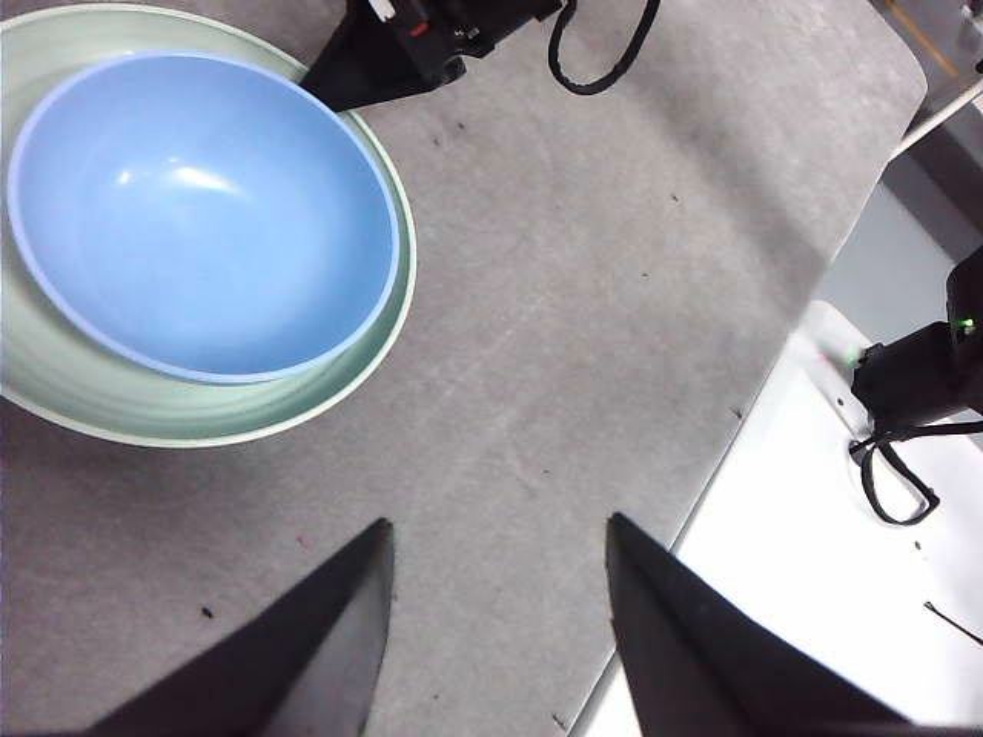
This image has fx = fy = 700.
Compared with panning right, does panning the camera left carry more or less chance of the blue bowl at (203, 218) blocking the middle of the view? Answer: more
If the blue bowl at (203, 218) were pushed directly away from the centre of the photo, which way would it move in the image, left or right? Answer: left
